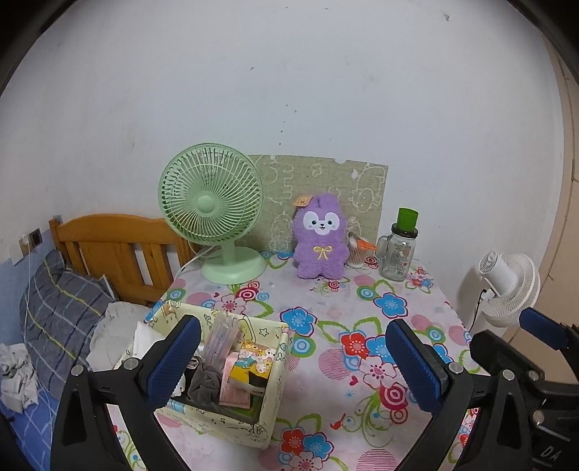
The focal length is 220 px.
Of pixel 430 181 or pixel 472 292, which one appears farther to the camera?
pixel 472 292

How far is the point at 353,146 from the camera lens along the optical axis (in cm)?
50.2

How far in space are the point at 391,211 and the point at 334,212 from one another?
0.179 m

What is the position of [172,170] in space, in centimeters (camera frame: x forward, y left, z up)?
(34.0, 21.1, 14.6)

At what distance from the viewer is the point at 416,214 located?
0.444m

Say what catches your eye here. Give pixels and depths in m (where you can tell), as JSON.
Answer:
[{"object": "purple plush toy", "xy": [320, 237], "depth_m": 0.499}, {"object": "desk", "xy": [362, 380], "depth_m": 0.276}, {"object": "box", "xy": [232, 366]}]

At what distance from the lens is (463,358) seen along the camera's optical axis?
0.914 ft

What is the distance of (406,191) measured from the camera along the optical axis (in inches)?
21.21

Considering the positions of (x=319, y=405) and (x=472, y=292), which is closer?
(x=319, y=405)

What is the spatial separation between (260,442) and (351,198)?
0.556 m

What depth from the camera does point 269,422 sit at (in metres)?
0.162

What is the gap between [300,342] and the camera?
1.143 ft

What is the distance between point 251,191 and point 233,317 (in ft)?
0.734

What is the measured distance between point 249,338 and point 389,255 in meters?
0.380

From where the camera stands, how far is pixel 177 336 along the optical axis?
8.6 cm

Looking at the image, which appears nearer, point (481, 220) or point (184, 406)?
point (184, 406)

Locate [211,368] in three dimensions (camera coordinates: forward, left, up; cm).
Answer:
(23.8, 9.9, -14.5)

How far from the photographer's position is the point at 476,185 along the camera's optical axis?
1.559 feet
